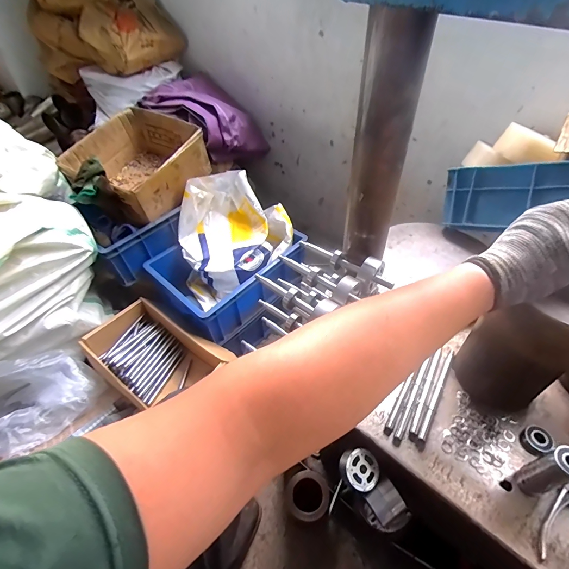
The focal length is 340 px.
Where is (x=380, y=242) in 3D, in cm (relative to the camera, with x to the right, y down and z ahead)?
(14.5, -6.4, 50.6)

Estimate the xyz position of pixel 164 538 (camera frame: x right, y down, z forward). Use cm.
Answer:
(-6.8, 14.3, 19.4)

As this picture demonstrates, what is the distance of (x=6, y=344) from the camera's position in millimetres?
762

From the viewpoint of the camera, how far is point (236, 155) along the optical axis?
47.49 inches

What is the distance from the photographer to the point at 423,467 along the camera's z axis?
0.440 meters

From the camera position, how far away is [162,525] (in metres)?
0.193

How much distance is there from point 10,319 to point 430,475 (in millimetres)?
853

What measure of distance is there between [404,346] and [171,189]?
2.744 ft

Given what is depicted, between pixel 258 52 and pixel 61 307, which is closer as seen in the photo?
pixel 61 307

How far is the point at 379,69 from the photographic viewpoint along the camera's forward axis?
0.336 meters

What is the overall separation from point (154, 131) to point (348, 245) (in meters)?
0.830

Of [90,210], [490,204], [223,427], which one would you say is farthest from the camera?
[90,210]

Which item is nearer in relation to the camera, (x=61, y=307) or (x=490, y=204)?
(x=490, y=204)

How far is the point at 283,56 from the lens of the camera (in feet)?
3.463

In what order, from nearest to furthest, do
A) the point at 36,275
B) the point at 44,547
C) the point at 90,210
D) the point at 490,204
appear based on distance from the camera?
the point at 44,547
the point at 490,204
the point at 36,275
the point at 90,210

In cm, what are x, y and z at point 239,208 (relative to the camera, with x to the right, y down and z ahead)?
(-14.1, -23.8, 106.0)

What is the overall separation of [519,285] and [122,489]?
0.345 m

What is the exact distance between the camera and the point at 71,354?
882mm

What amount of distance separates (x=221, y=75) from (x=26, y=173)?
76.7 centimetres

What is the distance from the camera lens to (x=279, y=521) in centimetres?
77.0

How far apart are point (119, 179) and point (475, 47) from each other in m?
1.001

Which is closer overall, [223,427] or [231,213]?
[223,427]

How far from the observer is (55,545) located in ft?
0.547
